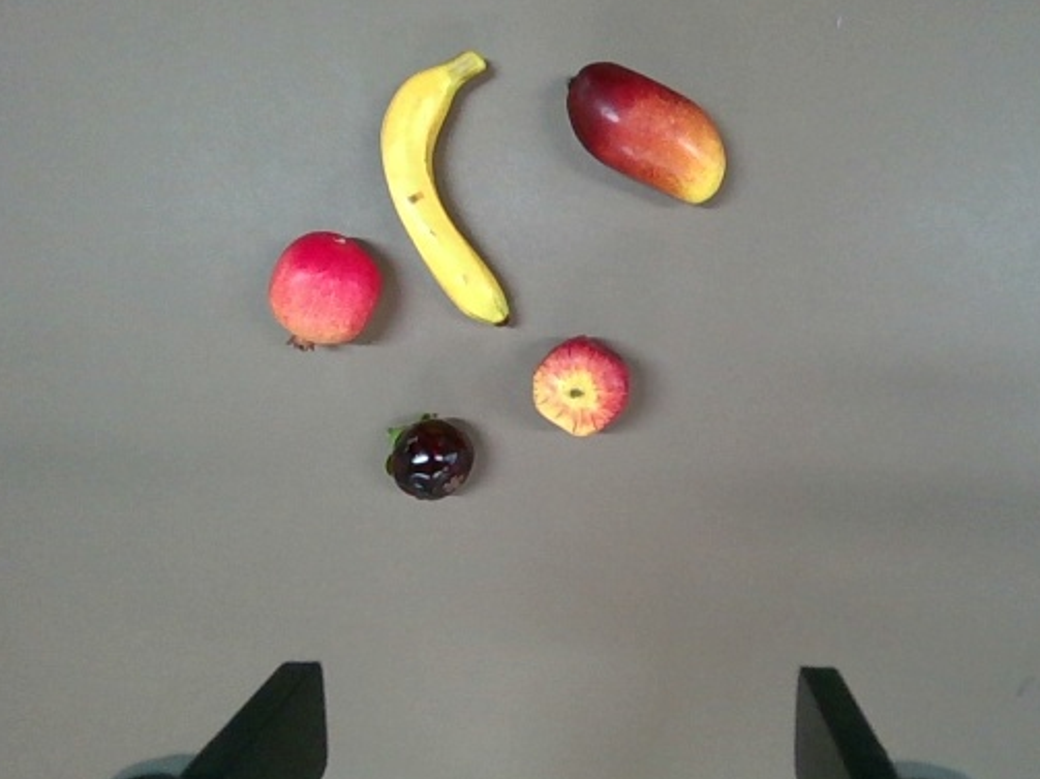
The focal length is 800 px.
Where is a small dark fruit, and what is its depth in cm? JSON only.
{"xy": [431, 459], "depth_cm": 57.7}
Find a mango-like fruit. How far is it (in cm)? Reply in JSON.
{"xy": [633, 122], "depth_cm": 52.6}
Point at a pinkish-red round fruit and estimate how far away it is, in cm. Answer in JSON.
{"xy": [325, 284], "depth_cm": 54.2}
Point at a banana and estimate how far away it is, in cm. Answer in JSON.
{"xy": [422, 102], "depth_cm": 55.4}
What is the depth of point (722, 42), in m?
0.565
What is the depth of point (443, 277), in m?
0.570
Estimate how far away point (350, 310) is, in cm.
55.5
